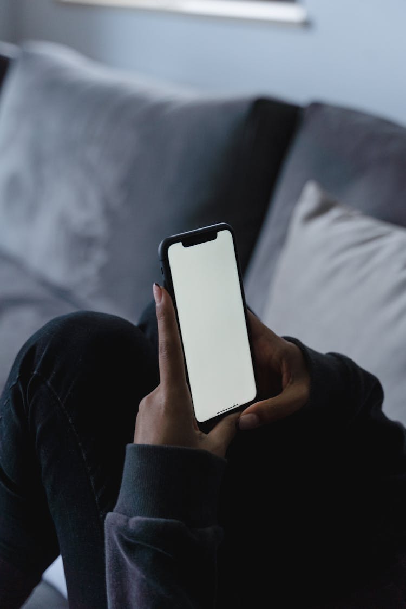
Query: What is the depth value of the smartphone?
Result: About 804 mm
Query: What is the depth value of the ribbed sleeve cuff at (170, 484)?
Result: About 673 mm
Query: What is the depth value of the black phone case?
Result: About 768 mm
Query: What is the depth value of the surface at (202, 315)?
Result: About 800 mm
